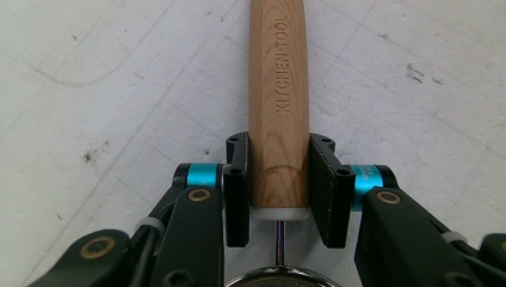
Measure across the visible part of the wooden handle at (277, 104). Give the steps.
Actual size ≈ 1.9 cm
Edge pixels: (248, 104), (307, 104)
Size in pixels = 307 - 248 = 59 px
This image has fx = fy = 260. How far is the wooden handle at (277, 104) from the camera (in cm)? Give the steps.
Distance from the camera = focal length · actual size / size in pixels = 260 · 1.9 / 59 = 8.4 cm
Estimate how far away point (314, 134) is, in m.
0.089
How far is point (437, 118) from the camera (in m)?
0.109
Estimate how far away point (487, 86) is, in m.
0.110
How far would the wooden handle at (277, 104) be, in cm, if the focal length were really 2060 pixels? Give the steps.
Distance from the camera = focal length · actual size / size in pixels = 2060 · 1.9 / 59 = 66.3 cm
